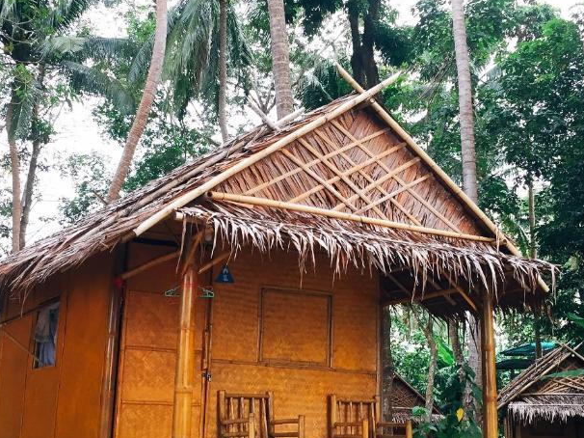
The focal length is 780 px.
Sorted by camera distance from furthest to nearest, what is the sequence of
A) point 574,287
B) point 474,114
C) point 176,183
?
1. point 474,114
2. point 574,287
3. point 176,183

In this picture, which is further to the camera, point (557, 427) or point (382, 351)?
point (557, 427)

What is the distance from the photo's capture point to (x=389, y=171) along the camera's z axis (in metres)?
7.03

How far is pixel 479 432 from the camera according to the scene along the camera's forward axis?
8.15 meters

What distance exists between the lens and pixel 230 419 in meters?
6.74

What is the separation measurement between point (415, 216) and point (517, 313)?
1598mm

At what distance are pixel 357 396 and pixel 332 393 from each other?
306mm

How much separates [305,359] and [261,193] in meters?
2.06

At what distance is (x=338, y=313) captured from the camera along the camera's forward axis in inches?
302

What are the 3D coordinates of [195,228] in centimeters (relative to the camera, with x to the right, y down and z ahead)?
(-70, 7, 564)

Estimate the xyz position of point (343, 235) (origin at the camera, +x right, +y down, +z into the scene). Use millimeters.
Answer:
(384, 127, 5857)

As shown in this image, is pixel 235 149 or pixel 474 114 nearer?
pixel 235 149

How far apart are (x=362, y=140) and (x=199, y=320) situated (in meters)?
2.16

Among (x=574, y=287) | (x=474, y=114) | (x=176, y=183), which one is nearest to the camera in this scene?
(x=176, y=183)

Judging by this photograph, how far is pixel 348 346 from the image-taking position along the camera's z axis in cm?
769

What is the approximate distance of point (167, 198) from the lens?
18.7ft

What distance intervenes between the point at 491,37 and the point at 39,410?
10.6 meters

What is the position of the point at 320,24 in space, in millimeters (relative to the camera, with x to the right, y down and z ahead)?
(555, -3806, 15404)

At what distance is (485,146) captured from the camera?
1392cm

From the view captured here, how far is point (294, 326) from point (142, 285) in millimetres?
1606

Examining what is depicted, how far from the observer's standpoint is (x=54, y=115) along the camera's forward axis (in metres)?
17.5

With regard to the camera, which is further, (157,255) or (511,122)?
(511,122)

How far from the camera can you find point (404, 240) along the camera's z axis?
6341mm
